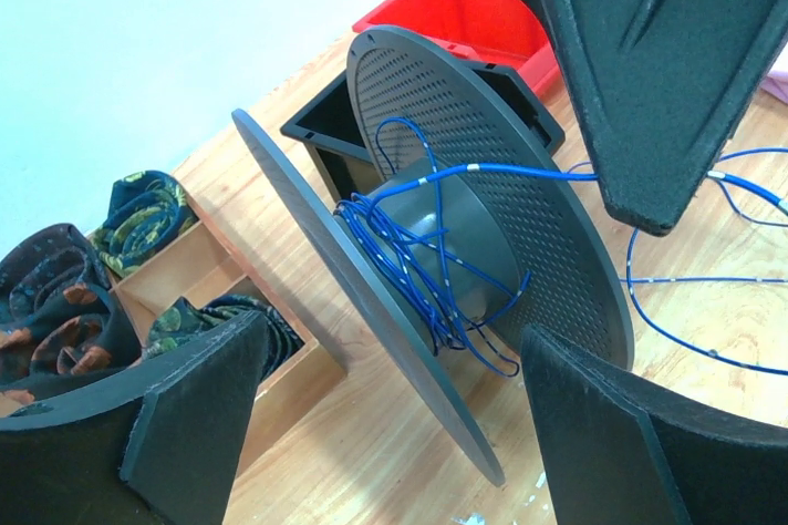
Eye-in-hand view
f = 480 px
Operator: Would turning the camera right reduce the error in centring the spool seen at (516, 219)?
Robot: yes
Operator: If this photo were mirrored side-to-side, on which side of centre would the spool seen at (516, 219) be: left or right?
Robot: left
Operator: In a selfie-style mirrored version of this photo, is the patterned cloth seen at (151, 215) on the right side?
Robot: yes
